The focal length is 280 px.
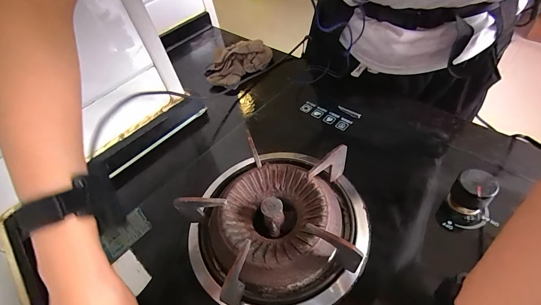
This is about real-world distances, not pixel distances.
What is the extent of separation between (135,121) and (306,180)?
307mm

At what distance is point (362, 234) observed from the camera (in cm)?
32.7

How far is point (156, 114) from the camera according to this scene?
480mm

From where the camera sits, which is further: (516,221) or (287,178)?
(287,178)

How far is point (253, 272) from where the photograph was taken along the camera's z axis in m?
0.299

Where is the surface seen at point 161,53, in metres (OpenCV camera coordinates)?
(-0.169, -0.152, 0.433)

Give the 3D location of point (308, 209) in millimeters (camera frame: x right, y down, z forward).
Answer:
(44, 66, 329)

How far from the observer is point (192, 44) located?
73.3cm

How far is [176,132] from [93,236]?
0.301 meters

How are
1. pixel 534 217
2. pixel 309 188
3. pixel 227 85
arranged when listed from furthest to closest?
1. pixel 227 85
2. pixel 309 188
3. pixel 534 217

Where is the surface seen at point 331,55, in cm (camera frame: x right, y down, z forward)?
(11.8, -18.8, 55.0)

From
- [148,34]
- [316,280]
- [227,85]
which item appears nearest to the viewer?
[316,280]

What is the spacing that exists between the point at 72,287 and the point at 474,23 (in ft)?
1.679

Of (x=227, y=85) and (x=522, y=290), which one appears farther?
(x=227, y=85)

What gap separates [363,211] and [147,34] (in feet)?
1.251

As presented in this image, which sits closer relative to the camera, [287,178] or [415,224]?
[287,178]

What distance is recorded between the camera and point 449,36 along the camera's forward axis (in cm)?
36.7

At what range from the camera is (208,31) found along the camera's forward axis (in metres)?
0.750

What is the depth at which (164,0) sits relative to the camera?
0.654m

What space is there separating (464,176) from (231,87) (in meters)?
0.394

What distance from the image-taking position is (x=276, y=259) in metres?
0.289

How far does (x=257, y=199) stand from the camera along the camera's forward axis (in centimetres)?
35.8

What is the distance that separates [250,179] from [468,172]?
24.4 centimetres
